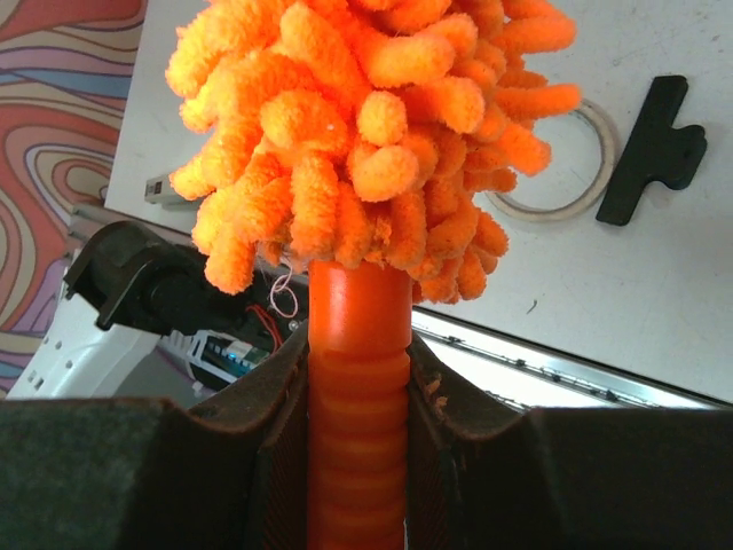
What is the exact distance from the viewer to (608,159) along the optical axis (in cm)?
30.3

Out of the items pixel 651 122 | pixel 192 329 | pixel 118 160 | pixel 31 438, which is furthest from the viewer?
pixel 118 160

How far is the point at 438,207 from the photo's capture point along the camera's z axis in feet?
0.316

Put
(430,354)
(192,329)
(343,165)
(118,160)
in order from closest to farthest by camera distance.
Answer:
(343,165), (430,354), (192,329), (118,160)

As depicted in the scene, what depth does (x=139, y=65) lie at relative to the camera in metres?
0.562

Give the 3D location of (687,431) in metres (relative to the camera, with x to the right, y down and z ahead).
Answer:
(0.024, 0.011, 0.034)

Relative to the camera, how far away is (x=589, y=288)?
1.025 ft

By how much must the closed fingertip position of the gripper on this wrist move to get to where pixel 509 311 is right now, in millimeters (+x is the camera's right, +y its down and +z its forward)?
(109, 6, 188)

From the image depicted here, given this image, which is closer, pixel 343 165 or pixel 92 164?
pixel 343 165

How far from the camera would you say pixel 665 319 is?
0.953 feet

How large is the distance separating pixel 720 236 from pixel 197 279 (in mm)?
368

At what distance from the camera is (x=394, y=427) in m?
0.105

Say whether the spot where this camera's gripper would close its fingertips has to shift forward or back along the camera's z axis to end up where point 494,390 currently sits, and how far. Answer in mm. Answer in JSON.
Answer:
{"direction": "forward", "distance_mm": 192}

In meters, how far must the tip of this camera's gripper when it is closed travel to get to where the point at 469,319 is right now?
0.218

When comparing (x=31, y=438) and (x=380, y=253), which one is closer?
(x=31, y=438)

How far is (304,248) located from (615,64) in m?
0.326

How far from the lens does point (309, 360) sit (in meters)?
0.109

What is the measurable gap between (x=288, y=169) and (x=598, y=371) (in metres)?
0.292

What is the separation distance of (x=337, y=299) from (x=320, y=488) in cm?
4.4

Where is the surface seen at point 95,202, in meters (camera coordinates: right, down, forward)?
(-0.377, -0.108, 0.629)

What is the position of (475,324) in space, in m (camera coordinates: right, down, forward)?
(0.086, 0.035, 0.351)

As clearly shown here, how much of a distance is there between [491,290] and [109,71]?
58.3cm

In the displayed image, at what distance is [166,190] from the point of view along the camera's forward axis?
1.494 ft

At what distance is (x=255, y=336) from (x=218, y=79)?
1.209 ft

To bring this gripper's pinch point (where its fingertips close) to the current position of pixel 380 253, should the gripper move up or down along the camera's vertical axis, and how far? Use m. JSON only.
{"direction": "up", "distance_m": 0.023}

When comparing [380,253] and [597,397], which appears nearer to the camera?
[380,253]

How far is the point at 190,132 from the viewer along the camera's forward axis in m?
0.511
